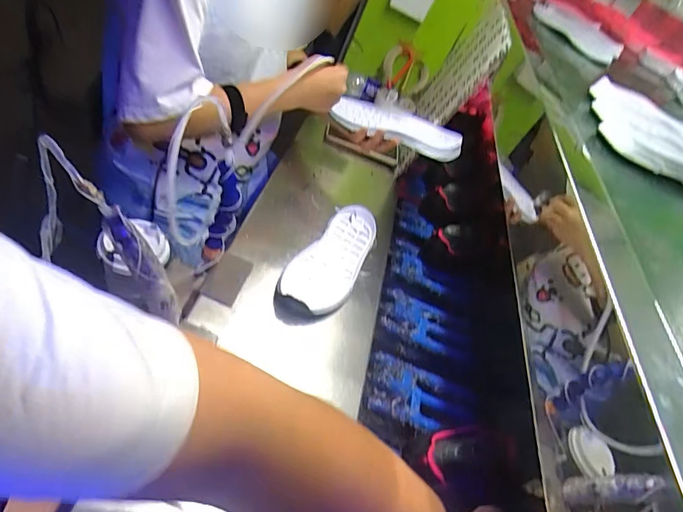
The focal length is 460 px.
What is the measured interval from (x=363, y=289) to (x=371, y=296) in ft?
0.056

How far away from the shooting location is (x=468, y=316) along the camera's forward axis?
828 millimetres

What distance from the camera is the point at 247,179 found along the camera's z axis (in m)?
0.912

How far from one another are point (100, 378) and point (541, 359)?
40.27 inches

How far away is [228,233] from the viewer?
0.622m

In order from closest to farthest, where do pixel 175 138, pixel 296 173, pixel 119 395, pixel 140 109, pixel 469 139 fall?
pixel 119 395 < pixel 175 138 < pixel 140 109 < pixel 296 173 < pixel 469 139

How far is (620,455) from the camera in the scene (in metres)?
0.621

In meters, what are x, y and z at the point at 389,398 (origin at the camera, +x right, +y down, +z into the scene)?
(0.069, 0.206, 0.659)

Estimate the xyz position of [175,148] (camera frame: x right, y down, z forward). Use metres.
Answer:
(-0.167, -0.109, 0.456)

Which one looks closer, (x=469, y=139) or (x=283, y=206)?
(x=283, y=206)

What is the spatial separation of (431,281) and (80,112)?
0.779 metres

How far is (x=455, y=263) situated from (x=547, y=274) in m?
0.269

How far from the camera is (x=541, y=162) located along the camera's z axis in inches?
48.93

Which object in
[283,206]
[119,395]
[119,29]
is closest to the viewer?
[119,395]

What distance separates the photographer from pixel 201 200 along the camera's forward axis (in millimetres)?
853

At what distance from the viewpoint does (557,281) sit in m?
1.002

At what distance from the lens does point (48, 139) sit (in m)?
0.441

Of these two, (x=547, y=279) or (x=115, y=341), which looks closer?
(x=115, y=341)

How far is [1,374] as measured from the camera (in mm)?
161

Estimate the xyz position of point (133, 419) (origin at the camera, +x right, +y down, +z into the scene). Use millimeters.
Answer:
(-90, 71, 195)

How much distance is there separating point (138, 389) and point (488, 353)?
0.674m

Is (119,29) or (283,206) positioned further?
(283,206)

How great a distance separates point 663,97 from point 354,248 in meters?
0.915
